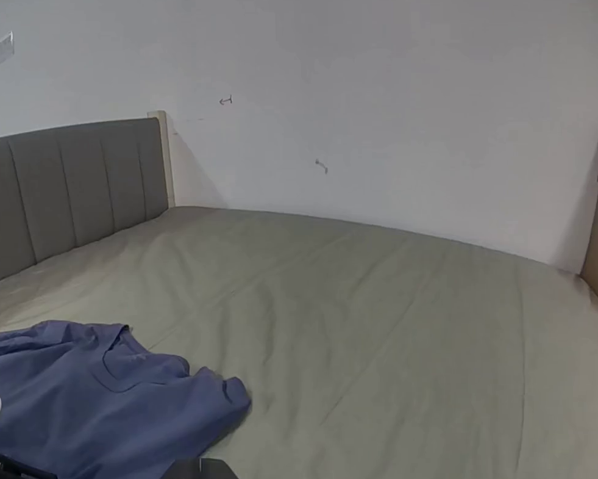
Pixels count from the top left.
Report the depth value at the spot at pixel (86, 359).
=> 14.4 inches
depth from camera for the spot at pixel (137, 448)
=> 10.2 inches
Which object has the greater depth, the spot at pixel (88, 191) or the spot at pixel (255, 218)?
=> The spot at pixel (255, 218)
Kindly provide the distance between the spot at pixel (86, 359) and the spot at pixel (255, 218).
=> 31.1 inches
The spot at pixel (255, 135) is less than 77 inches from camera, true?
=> Yes
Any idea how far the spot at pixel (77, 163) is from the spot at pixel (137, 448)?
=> 34.2 inches
